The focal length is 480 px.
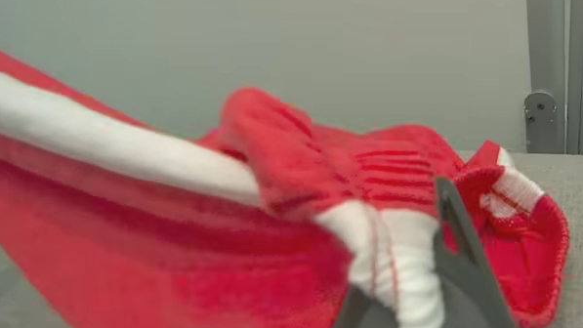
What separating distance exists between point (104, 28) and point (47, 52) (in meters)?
0.16

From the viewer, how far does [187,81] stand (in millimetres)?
743

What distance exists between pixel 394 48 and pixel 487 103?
4.98 inches

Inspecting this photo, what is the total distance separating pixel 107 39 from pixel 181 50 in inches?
4.99

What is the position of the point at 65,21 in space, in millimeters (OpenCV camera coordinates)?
(-321, -207, 780)

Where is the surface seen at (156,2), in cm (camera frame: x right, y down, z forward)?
(-16.9, -20.8, 66.8)

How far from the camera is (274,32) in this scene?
0.61 meters

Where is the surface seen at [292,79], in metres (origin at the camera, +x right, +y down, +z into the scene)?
(0.003, -0.110, 0.643)

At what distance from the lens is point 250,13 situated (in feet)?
1.99

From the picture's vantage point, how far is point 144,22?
2.310ft

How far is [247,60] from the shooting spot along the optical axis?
65.9 cm

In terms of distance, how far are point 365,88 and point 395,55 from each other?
6.8cm

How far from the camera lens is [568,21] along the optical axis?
42.6 centimetres

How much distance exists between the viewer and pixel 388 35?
53.1cm

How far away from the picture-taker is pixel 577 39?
432 millimetres

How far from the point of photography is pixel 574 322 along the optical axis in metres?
0.16
